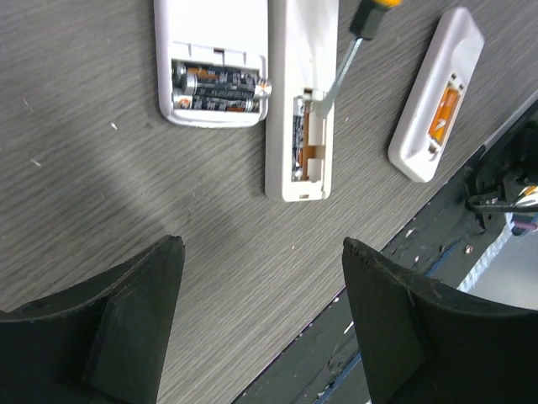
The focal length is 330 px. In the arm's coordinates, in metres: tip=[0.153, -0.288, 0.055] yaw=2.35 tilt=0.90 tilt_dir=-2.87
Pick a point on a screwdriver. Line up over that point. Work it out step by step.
Screwdriver: at (371, 12)
Spot straight below the gripper: (223, 228)
Error right in the picture ≈ 0.039 m
Error up in the picture ≈ 0.099 m
Picture right, in the arm's axes = (cos(yaw), sin(yaw)) = (cos(2.35), sin(2.35)) = (-0.703, 0.711)
Picture up, in the arm's axes = (-sin(yaw), cos(yaw)) = (-0.711, -0.703)
Move = error right × picture right + error up × picture up = 0.039 × (-0.703, 0.711) + 0.099 × (-0.711, -0.703) = (-0.098, -0.042) m
Goal = tip + move = (0.153, -0.288) + (-0.098, -0.042) = (0.055, -0.330) m
Length of the move = √((-0.098)² + (-0.042)²) = 0.107 m
Lined up before moving (within 0.02 m)? 0.107 ≥ 0.02, so no
